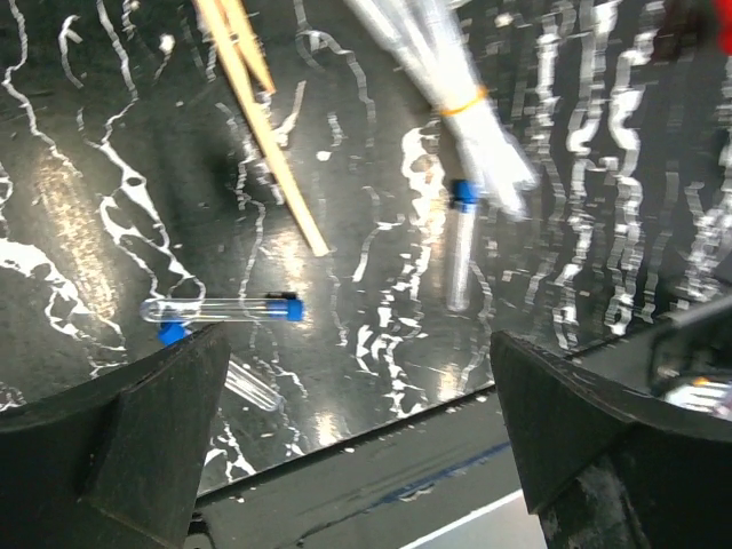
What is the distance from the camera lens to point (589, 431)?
86mm

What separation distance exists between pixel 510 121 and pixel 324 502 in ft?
0.97

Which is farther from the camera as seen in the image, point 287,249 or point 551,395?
point 287,249

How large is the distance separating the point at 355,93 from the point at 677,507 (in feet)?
0.76

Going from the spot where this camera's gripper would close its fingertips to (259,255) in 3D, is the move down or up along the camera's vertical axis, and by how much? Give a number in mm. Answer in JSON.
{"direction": "up", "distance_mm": 32}

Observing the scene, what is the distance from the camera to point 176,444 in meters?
0.11

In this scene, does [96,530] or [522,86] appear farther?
[522,86]

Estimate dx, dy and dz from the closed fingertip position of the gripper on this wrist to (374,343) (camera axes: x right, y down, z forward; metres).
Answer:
(0.007, 0.024, 0.152)

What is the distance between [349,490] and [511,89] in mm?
301

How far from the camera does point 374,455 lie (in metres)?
0.33

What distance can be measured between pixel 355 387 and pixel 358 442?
0.05 m

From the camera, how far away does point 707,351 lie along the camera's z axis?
440 mm

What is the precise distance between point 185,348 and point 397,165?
185 millimetres

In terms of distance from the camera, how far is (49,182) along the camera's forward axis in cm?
20.3

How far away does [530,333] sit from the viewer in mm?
356

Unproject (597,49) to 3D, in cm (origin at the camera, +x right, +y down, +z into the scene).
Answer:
(15.3, -15.3, 29.4)

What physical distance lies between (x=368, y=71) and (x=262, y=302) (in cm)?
14.2

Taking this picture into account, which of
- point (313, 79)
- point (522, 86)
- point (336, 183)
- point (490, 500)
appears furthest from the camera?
point (490, 500)

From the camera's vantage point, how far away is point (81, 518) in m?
0.07

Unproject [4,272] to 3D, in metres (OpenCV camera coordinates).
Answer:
(-0.171, -0.003, 0.207)

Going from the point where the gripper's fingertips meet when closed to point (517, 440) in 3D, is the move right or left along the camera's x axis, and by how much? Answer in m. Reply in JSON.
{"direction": "right", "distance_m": 0.044}

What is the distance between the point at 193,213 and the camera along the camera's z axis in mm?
231

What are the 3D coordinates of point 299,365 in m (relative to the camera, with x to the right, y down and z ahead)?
(-0.044, 0.055, 0.284)

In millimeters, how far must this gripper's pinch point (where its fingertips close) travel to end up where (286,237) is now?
122

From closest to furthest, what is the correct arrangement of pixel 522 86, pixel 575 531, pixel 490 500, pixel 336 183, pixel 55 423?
pixel 55 423
pixel 575 531
pixel 336 183
pixel 522 86
pixel 490 500

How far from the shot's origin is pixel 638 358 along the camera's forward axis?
41.9cm
